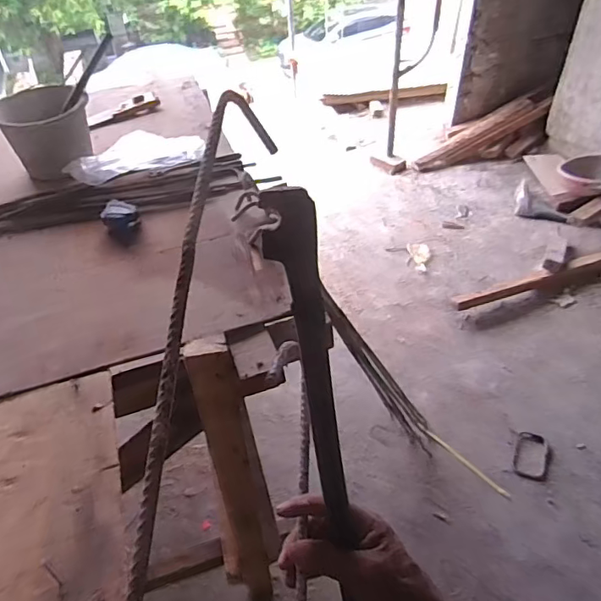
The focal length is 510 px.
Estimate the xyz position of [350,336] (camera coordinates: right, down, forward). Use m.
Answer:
(0.123, 0.089, 1.269)

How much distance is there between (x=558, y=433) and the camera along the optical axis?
172.1 centimetres

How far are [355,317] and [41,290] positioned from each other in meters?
1.433

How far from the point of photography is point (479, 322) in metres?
2.096

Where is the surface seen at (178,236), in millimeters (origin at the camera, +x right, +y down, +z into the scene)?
(-250, -130, 1041)

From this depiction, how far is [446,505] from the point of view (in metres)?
1.536

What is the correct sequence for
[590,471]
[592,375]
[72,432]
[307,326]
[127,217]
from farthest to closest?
[592,375] → [590,471] → [127,217] → [72,432] → [307,326]

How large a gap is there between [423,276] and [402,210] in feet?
1.785

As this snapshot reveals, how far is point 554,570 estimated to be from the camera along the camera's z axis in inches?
54.99

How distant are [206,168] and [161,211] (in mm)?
732

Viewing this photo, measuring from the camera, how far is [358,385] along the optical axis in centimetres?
182.1

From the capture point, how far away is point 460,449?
1674 millimetres

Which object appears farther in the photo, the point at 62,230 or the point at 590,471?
the point at 590,471

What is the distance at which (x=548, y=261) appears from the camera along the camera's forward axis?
2.232m

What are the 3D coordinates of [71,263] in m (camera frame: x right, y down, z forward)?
(-0.448, -0.072, 0.984)

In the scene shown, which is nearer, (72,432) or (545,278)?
(72,432)

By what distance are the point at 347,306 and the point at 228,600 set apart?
1240 millimetres

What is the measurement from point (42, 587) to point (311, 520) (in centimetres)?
34.0

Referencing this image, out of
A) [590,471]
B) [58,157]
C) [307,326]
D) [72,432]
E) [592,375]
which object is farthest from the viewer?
[592,375]

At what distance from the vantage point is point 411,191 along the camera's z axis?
2.869 metres

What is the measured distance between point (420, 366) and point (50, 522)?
157.6 centimetres

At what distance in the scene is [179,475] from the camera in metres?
1.615

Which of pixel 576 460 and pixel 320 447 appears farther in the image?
pixel 576 460
